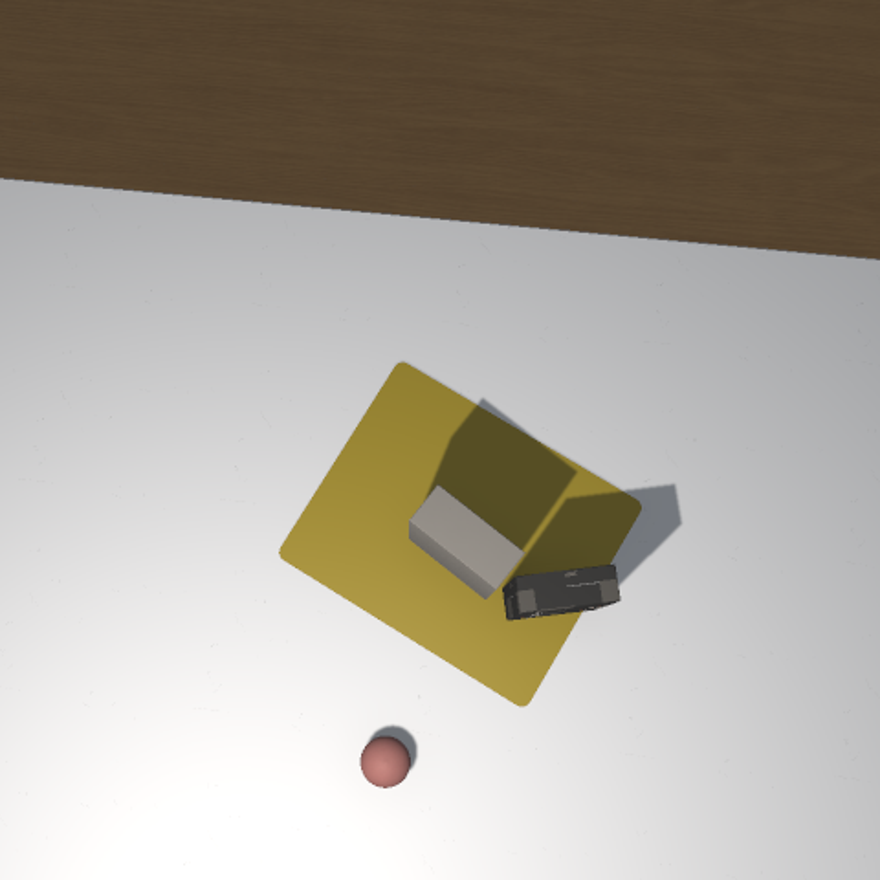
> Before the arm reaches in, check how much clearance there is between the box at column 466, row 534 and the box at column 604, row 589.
0.6 cm
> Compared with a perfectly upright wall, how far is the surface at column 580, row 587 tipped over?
90 degrees
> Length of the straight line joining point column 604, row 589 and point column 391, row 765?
27.2 cm
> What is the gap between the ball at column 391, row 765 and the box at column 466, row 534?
16.4 cm
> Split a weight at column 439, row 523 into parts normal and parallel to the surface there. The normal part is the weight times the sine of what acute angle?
90 degrees
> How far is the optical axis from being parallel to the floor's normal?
11 degrees
